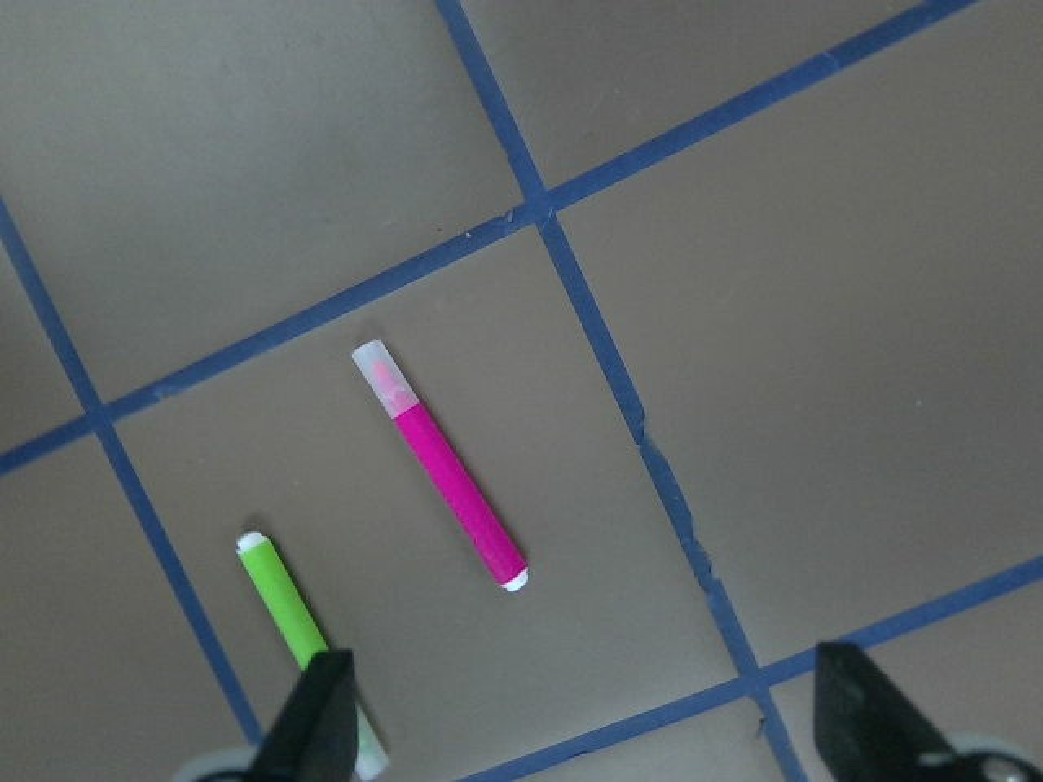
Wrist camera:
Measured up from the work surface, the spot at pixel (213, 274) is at 0.000 metres.
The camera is 0.344 metres above the work surface.
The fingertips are 0.191 metres off the work surface.
